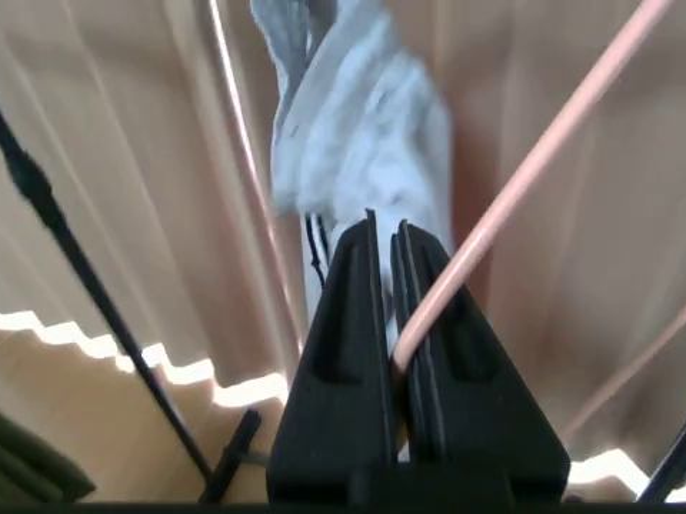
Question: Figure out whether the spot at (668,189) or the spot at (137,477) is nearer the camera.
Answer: The spot at (668,189)

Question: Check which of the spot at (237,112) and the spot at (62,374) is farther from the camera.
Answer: The spot at (62,374)

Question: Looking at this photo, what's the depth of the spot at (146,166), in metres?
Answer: 0.658 m

